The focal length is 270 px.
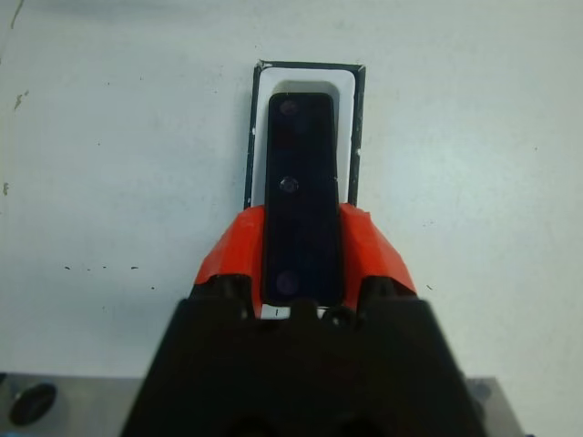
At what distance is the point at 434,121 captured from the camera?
0.447 ft

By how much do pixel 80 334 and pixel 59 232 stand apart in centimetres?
5.4

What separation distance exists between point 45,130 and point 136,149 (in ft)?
0.17

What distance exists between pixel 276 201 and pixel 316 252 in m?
0.03

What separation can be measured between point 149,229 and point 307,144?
0.09m

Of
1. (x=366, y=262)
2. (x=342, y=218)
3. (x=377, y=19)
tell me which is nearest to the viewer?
(x=366, y=262)

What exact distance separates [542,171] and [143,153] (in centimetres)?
20.2

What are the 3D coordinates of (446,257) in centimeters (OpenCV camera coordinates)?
(7.4, 1.1, 13.7)

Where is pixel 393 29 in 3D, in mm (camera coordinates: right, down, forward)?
(47, -104, 136)

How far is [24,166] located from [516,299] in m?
0.26

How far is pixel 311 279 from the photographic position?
0.326 ft

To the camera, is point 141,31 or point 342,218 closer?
point 342,218

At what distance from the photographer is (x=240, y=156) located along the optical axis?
0.14 meters

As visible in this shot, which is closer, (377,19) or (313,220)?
(313,220)

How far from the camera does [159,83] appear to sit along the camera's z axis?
0.14m

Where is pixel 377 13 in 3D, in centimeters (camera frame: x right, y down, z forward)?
(3.9, -11.2, 13.6)

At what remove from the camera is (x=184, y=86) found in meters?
0.14

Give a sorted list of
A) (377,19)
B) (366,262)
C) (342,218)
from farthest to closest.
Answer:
(377,19) > (342,218) > (366,262)

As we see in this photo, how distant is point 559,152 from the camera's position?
135mm

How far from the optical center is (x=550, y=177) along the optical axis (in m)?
0.14

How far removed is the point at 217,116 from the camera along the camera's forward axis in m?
0.14

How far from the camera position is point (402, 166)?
5.38 inches
